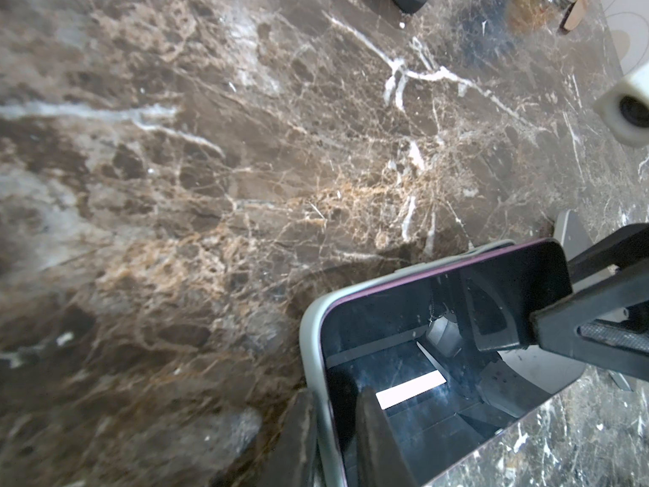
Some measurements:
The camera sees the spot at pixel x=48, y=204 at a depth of 0.077 m.
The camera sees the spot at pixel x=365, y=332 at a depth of 0.102 m.
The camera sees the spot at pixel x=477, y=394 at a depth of 0.119 m.
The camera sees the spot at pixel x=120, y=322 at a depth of 0.079 m.
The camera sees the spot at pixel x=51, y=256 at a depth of 0.075 m.
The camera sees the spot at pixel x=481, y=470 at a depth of 0.135 m.
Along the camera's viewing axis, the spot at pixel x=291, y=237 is 0.108 m out.
